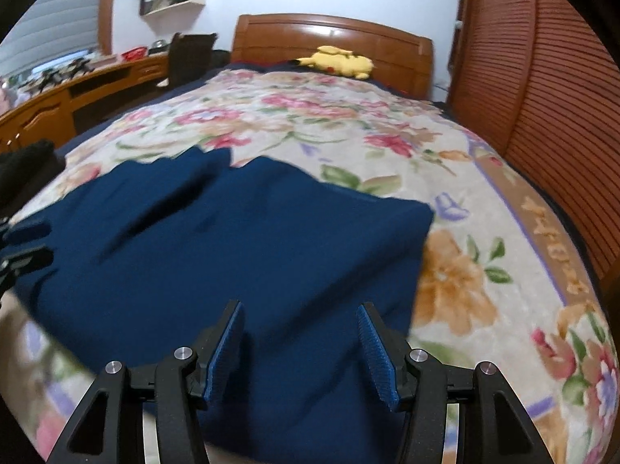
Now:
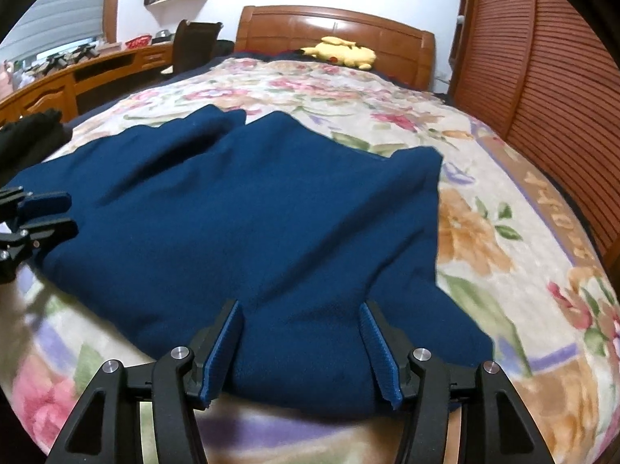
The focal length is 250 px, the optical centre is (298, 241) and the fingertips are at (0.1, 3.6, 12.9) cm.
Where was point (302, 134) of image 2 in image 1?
[291, 182]
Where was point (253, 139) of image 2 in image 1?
[240, 191]
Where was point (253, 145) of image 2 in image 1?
[241, 198]
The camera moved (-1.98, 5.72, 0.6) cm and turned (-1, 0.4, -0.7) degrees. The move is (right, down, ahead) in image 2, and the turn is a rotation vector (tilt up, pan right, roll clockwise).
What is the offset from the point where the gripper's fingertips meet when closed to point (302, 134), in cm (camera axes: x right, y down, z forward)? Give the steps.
Same point in image 1: (291, 182)
Lens distortion: too large to triangulate
Depth by eye ≈ 29.5 cm
Right of the camera ≈ 0.4 cm
Down from the camera ≈ -13.4 cm
Offset = (right, down, depth) - fingertips = (0.4, -13.4, 29.5) - (0.1, 3.6, 12.9) = (0.3, -17.0, 16.6) cm
Between the fingers? no
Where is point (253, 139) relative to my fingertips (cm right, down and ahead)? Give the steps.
Same point in image 1: (240, 191)
Lens distortion: too large to triangulate
Depth by eye ≈ 26.1 cm
Right of the camera ≈ -5.1 cm
Down from the camera ≈ -11.4 cm
Offset = (right, down, depth) - fingertips = (-5.1, -11.4, 26.1) - (0.1, 3.6, 12.9) = (-5.2, -15.0, 13.2) cm
Between the fingers? no
